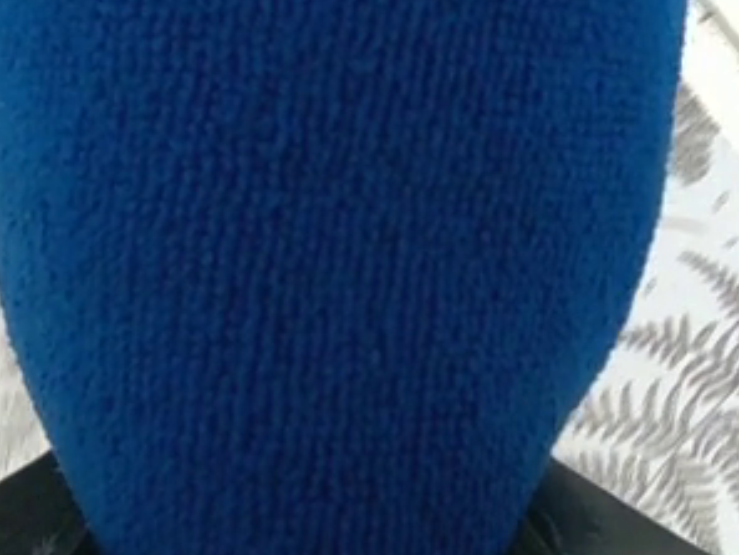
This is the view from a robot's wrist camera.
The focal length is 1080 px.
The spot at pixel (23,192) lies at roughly 8.2 cm from the camera.
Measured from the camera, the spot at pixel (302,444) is 8.3 cm away.
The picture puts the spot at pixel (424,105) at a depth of 7.7 cm.
